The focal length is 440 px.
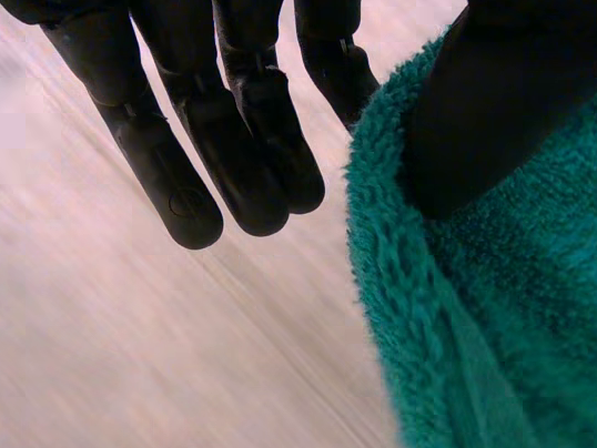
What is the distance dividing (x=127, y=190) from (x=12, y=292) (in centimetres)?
18.8

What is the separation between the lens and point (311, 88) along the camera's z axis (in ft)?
2.434

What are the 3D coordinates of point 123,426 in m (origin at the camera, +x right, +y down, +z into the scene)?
(-0.191, 0.222, 0.470)

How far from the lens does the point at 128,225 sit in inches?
23.16

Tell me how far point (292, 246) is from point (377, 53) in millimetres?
424

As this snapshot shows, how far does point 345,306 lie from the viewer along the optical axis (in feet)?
1.832

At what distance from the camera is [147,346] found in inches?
20.21

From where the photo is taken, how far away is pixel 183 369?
50.4cm

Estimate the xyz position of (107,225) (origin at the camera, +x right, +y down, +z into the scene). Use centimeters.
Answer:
(-25.5, 0.3, 58.6)

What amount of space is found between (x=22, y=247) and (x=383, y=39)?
2.245 ft

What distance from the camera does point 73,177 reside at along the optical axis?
617 mm

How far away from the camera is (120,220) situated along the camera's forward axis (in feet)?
1.939

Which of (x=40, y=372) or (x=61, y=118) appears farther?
(x=61, y=118)

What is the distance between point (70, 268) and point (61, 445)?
0.675 ft

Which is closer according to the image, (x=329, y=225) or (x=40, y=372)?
(x=40, y=372)

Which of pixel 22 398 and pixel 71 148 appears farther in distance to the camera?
pixel 71 148

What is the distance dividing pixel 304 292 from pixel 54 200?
36.1cm

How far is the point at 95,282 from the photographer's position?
1.792 ft

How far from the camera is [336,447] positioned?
0.477 meters

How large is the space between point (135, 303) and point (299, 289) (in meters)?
0.203

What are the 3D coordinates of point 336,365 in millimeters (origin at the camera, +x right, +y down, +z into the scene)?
(47, 172, 521)
